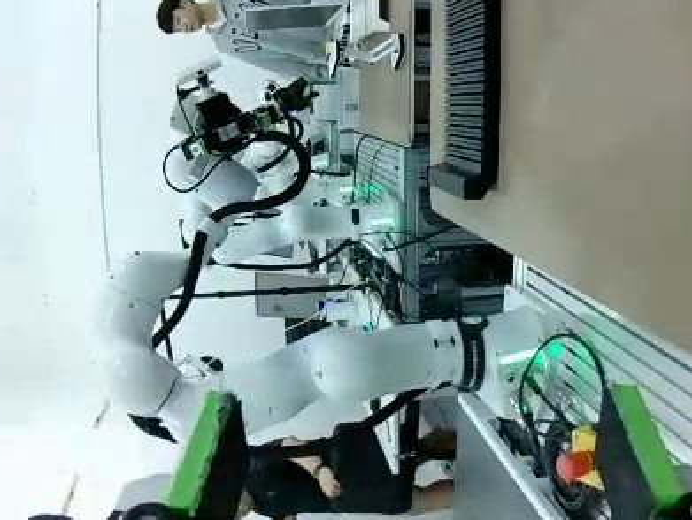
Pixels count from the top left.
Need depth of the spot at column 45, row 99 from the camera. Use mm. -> 4498 mm
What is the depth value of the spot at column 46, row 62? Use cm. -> 441.6 cm
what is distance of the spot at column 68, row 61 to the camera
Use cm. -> 444.6 cm
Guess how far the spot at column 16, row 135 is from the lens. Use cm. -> 454.6 cm
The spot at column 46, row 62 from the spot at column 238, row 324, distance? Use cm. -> 254.0 cm
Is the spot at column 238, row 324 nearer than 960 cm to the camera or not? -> yes
